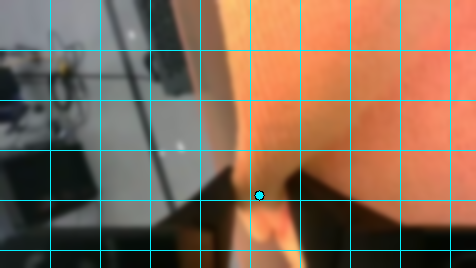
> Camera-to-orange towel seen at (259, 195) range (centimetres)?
roughly 9.2 cm
